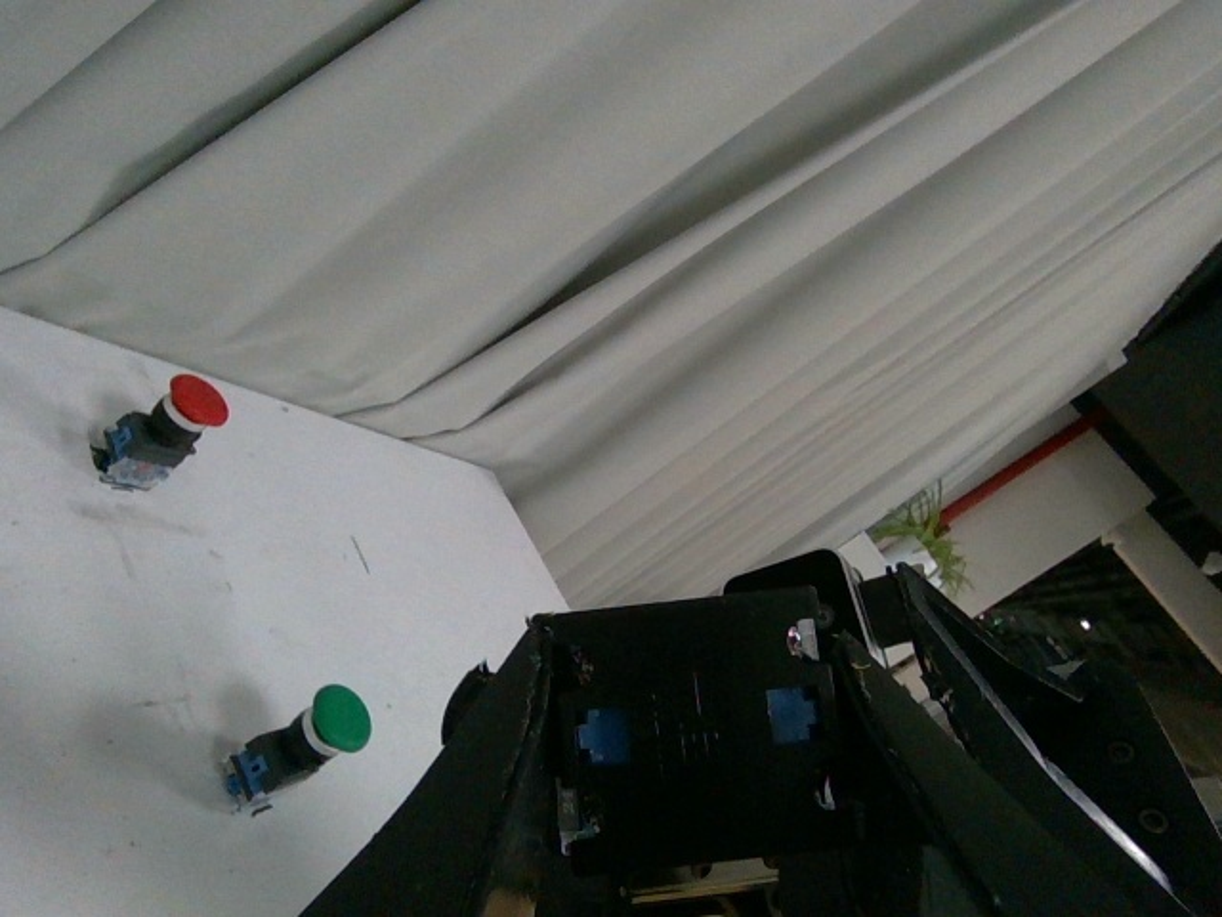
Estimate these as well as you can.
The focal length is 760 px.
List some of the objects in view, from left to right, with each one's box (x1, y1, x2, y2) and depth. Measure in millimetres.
- white curtain: [0, 0, 1222, 608]; 794 mm
- green push button: [311, 684, 372, 753]; 395 mm

